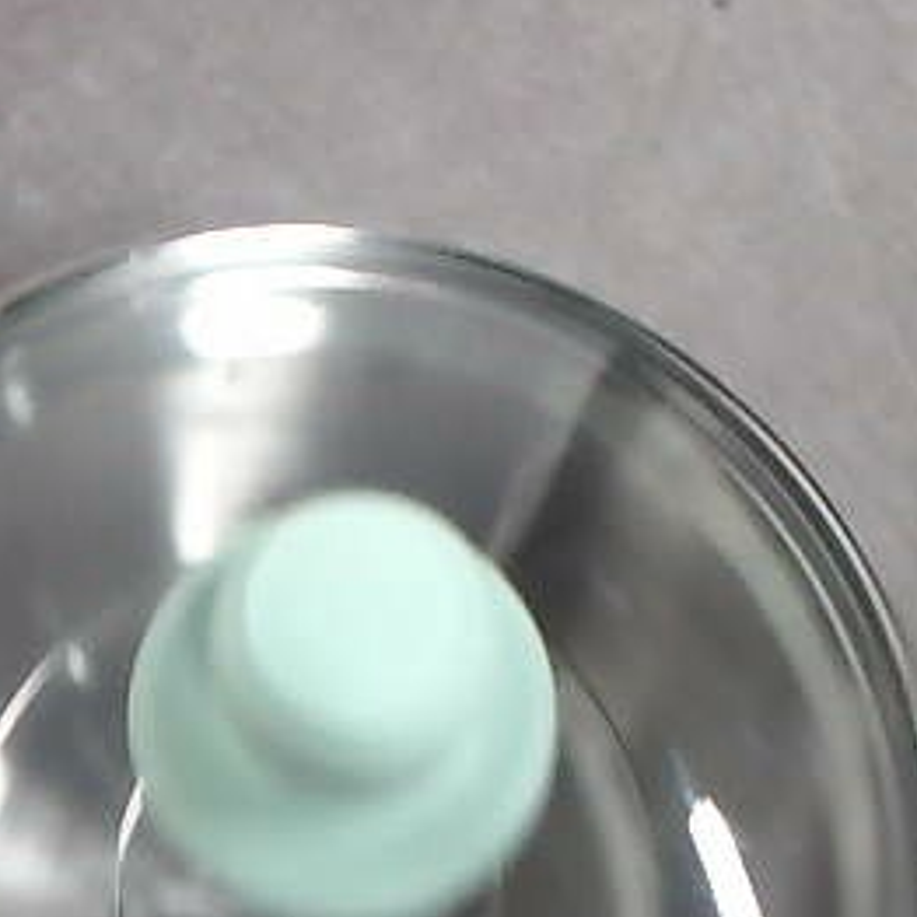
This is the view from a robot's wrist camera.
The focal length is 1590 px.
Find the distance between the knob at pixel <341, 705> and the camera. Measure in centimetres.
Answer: approx. 16cm
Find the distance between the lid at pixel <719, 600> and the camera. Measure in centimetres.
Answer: approx. 23cm
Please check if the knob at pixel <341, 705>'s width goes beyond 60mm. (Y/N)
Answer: N
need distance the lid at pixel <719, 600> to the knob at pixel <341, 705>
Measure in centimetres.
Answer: approx. 8cm
